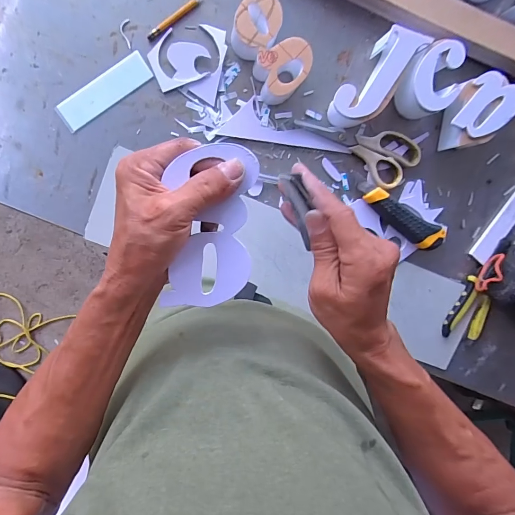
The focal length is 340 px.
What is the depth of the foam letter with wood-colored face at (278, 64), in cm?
45.0
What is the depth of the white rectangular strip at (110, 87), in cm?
45.7
